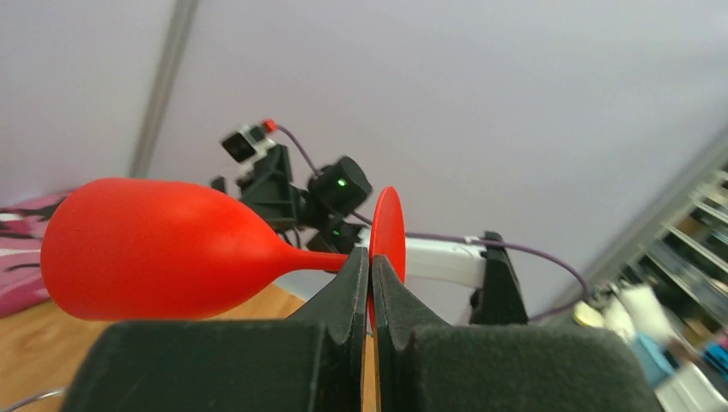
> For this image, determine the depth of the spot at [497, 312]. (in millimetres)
Approximately 488 millimetres.
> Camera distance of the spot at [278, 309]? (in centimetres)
It's 82.4 centimetres away.
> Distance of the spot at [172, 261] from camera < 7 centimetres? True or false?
False
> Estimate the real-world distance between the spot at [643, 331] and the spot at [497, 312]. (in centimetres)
Close to 408.9 centimetres.
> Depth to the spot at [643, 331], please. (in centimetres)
356.0 centimetres or so.
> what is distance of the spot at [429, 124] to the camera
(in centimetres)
It's roughly 75.4 centimetres from the lens.
